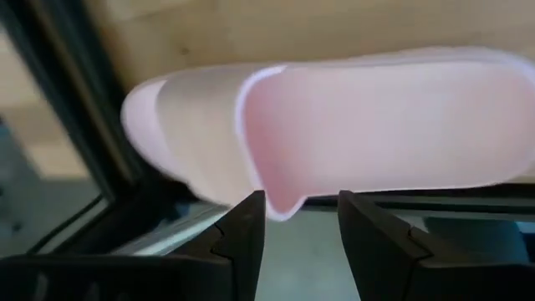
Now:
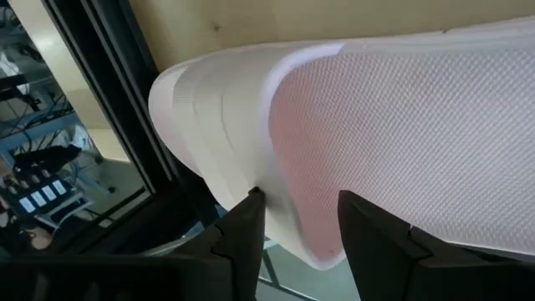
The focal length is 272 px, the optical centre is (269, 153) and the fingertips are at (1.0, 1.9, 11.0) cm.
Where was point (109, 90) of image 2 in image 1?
[73, 105]
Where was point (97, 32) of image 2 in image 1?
[63, 53]
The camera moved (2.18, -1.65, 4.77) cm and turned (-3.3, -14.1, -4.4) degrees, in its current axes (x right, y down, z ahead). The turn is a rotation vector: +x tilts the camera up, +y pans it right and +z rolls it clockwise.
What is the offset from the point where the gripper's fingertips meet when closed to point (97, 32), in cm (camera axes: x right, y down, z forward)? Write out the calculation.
Match in image 1: (63, 53)
Lens distortion: small
Corrected for the turn = (63, 53) rotated by (3.3, 14.1, 4.4) degrees = (158, 38)
Disparity in x = 158 − 97 = 61 px
Pixels from centre = 158 − 269 = -111 px
Depth = (focal length × move right − pixels from centre × move ahead) / disparity = (272 × 2.18 − (-111) × 4.77) / 61 = (592.96 − (-529.47)) / 61 = 1122.43 / 61 = 18.4 cm
Right of the camera ≈ -11.9 cm
Down from the camera ≈ -8.3 cm
Offset = (right, down, depth) − fingertips = (-11.9, -8.3, 18.4) − (1.0, 1.9, 11.0) = (-12.9, -10.2, 7.4) cm
If I closed now, would that point be between the fingertips? no
